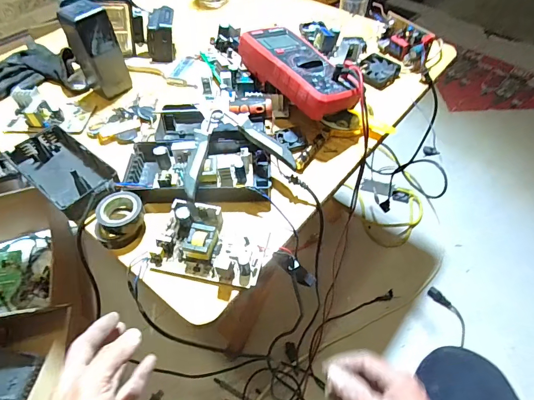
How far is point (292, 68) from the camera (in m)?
0.49
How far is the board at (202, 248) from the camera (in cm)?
39.5
